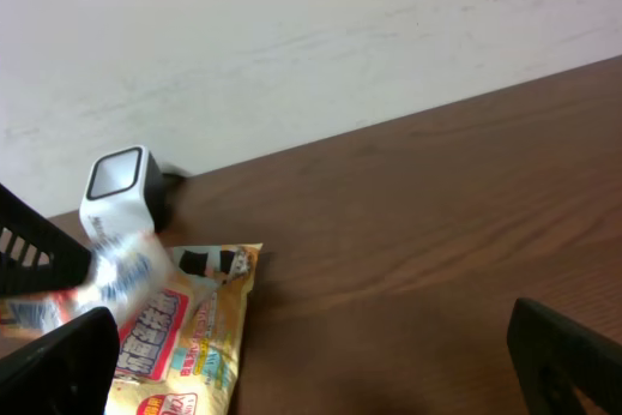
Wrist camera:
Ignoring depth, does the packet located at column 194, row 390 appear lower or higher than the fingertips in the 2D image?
lower
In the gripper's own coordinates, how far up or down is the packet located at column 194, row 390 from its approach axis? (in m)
down by 0.146
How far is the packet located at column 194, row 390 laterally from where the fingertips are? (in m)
left by 0.071
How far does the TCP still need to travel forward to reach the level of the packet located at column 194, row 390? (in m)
0.103
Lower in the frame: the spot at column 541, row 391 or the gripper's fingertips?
the spot at column 541, row 391
